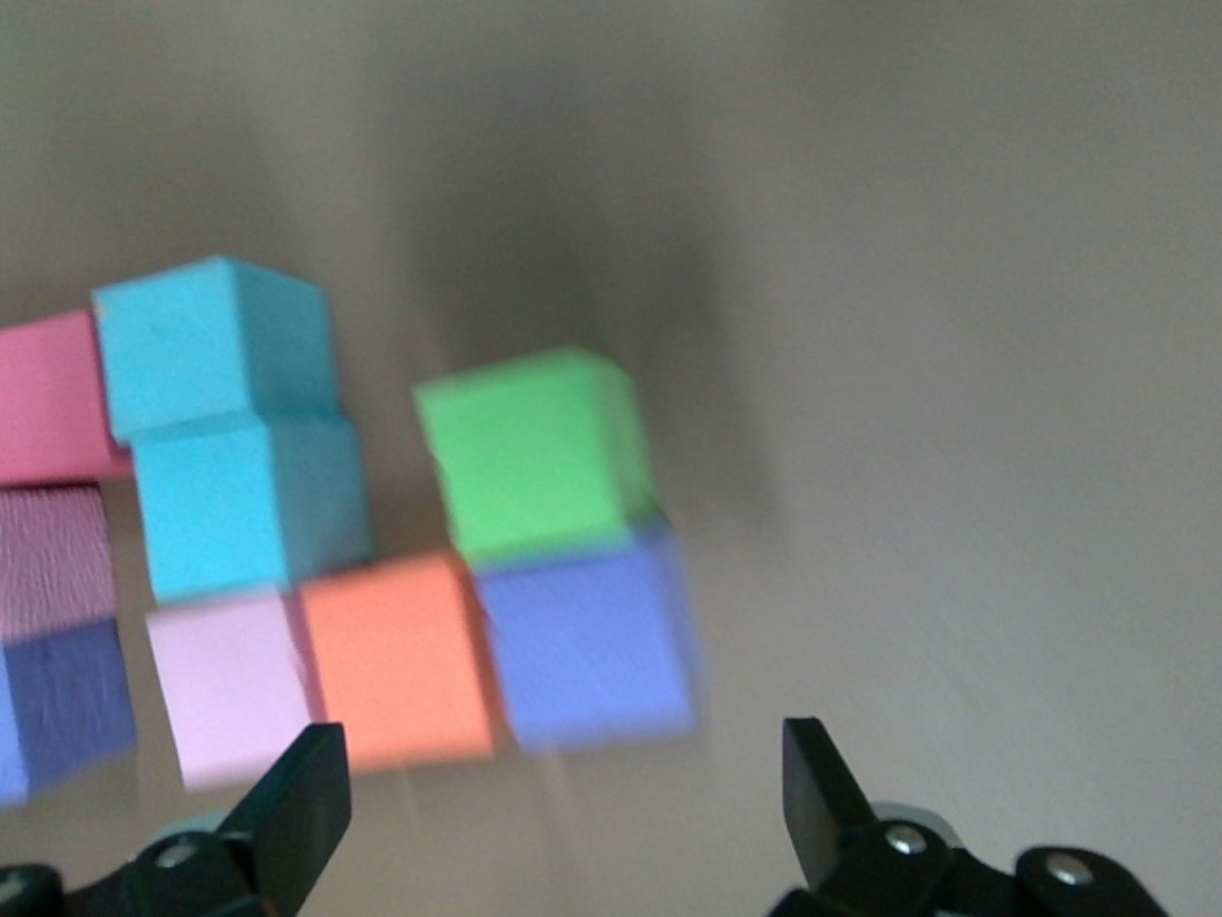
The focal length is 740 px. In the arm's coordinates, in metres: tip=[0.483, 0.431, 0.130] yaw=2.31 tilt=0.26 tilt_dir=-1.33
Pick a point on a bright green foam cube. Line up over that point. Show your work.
Bright green foam cube: pixel (537, 438)
Spot straight below the gripper: (628, 653)
Error right in the picture ≈ -0.029 m
Error up in the picture ≈ 0.068 m
Picture right, in the arm's axes = (cos(yaw), sin(yaw)) = (cos(2.31), sin(2.31)) = (-0.674, 0.739)
Picture up, in the arm's axes = (-sin(yaw), cos(yaw)) = (-0.739, -0.674)
Move = error right × picture right + error up × picture up = -0.029 × (-0.674, 0.739) + 0.068 × (-0.739, -0.674) = (-0.031, -0.067) m
Goal = tip + move = (0.483, 0.431) + (-0.031, -0.067) = (0.452, 0.364) m
Length of the move = √((-0.031)² + (-0.067)²) = 0.074 m
Lined up before moving (within 0.02 m)? 0.074 ≥ 0.02, so no
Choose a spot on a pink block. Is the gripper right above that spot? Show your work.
Pink block: pixel (58, 440)
Spot straight below the gripper: (628, 653)
Error right in the picture ≈ -0.220 m
Error up in the picture ≈ 0.072 m
Picture right, in the arm's axes = (cos(yaw), sin(yaw)) = (cos(2.31), sin(2.31)) = (-0.674, 0.739)
Picture up, in the arm's axes = (-sin(yaw), cos(yaw)) = (-0.739, -0.674)
Move = error right × picture right + error up × picture up = -0.220 × (-0.674, 0.739) + 0.072 × (-0.739, -0.674) = (0.095, -0.211) m
Goal = tip + move = (0.483, 0.431) + (0.095, -0.211) = (0.578, 0.220) m
Length of the move = √(0.095² + (-0.211)²) = 0.231 m
Lined up (within 0.02 m)? 0.231 ≥ 0.02, so no
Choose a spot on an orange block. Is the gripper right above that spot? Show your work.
Orange block: pixel (396, 629)
Spot straight below the gripper: (628, 653)
Error right in the picture ≈ -0.080 m
Error up in the picture ≈ 0.005 m
Picture right, in the arm's axes = (cos(yaw), sin(yaw)) = (cos(2.31), sin(2.31)) = (-0.674, 0.739)
Picture up, in the arm's axes = (-sin(yaw), cos(yaw)) = (-0.739, -0.674)
Move = error right × picture right + error up × picture up = -0.080 × (-0.674, 0.739) + 0.005 × (-0.739, -0.674) = (0.050, -0.062) m
Goal = tip + move = (0.483, 0.431) + (0.050, -0.062) = (0.533, 0.369) m
Length of the move = √(0.050² + (-0.062)²) = 0.080 m
Lined up (within 0.02 m)? 0.080 ≥ 0.02, so no
